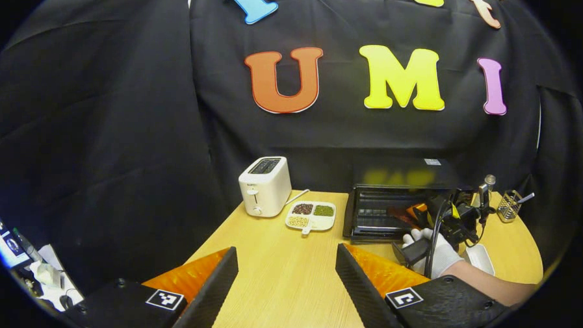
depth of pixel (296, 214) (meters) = 0.637
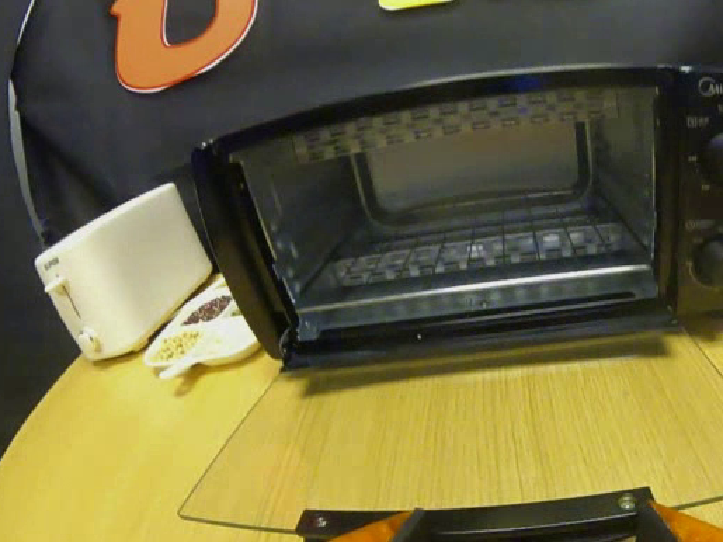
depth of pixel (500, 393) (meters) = 0.244
